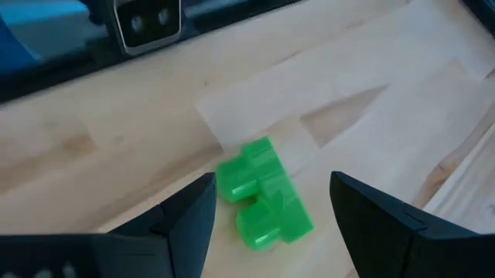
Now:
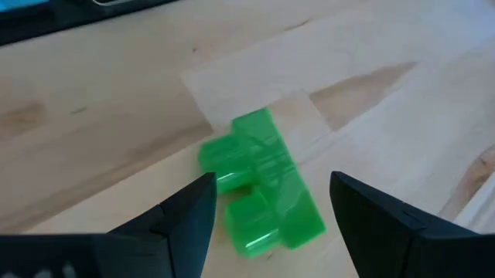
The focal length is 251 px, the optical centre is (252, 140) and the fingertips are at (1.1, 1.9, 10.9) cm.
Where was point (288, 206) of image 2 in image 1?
[284, 210]
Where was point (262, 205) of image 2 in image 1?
[264, 210]
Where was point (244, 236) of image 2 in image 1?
[252, 235]
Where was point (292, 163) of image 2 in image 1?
[287, 176]
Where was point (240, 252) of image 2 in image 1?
[249, 247]
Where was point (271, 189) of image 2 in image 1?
[271, 197]
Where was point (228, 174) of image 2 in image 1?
[238, 187]
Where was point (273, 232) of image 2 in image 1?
[273, 230]
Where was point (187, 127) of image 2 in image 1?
[202, 148]
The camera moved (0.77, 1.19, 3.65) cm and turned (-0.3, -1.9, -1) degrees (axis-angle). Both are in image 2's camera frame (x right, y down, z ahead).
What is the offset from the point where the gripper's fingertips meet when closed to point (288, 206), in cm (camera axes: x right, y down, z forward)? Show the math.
Same point in image 1: (284, 210)
Lens distortion: small
With the camera's turn undone = (284, 210) rotated by (0.3, 1.9, 1) degrees = (291, 210)
Shift in y = 210 - 206 = 4 px, too small to triangulate
Depth by eye ≈ 11.1 cm
Right of the camera = (x - centre x) · depth / focal length = (288 - 252) · 11.1 / 251 = 1.6 cm
Down from the camera = (y - centre y) · depth / focal length = (206 - 140) · 11.1 / 251 = 2.9 cm
From the fingertips = (right, down, depth) - fingertips = (1.6, 2.9, 11.1) - (1.1, 1.9, 10.9) = (0.5, 1.0, 0.2) cm
Between the fingers? maybe
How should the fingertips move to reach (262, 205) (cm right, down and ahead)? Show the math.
Same point in image 1: (264, 210)
Lens distortion: small
With the camera's turn undone = (264, 210) rotated by (0.3, 1.9, 1) degrees = (271, 209)
Shift in x = 271 - 262 = 9 px, too small to triangulate
Depth by eye ≈ 11.4 cm
Right of the camera = (x - centre x) · depth / focal length = (262 - 252) · 11.4 / 251 = 0.5 cm
Down from the camera = (y - centre y) · depth / focal length = (205 - 140) · 11.4 / 251 = 3.0 cm
From the fingertips = (right, down, depth) - fingertips = (0.5, 3.0, 11.4) - (1.1, 1.9, 10.9) = (-0.6, 1.1, 0.5) cm
Between the fingers? maybe
